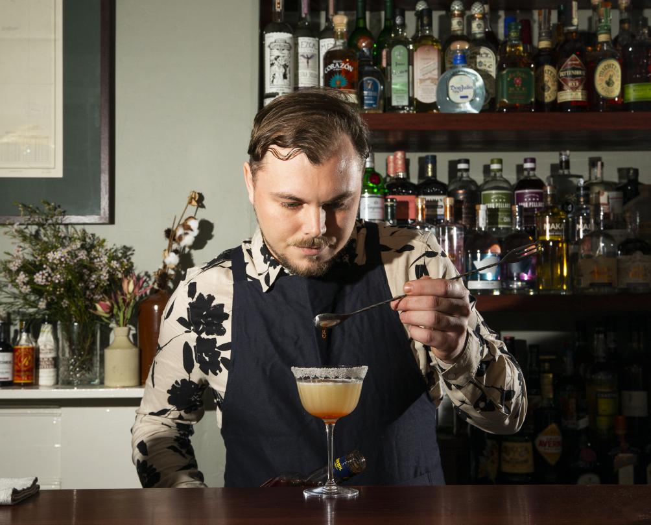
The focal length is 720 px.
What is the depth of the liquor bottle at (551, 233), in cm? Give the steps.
Endpoints: (551, 186), (553, 292)
True span ≈ 30.7 cm
Span in the image = √((553 − 551)² + (292 − 186)²) = 106 px
Depth = focal length × true span / span in the image = 720 × 30.7 / 106 = 208.5 cm
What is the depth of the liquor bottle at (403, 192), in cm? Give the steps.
Endpoints: (401, 150), (401, 225)
True span ≈ 21.7 cm
Span in the image = 225 − 150 = 75 px
Depth = focal length × true span / span in the image = 720 × 21.7 / 75 = 208.3 cm
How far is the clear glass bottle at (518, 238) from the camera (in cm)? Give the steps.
Endpoints: (518, 205), (518, 292)
True span ≈ 25.2 cm
Span in the image = 292 − 205 = 87 px
Depth = focal length × true span / span in the image = 720 × 25.2 / 87 = 208.6 cm
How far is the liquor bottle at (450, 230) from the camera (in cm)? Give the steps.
Endpoints: (452, 197), (455, 267)
True span ≈ 20.1 cm
Span in the image = √((455 − 452)² + (267 − 197)²) = 70 px
Depth = focal length × true span / span in the image = 720 × 20.1 / 70 = 206.7 cm
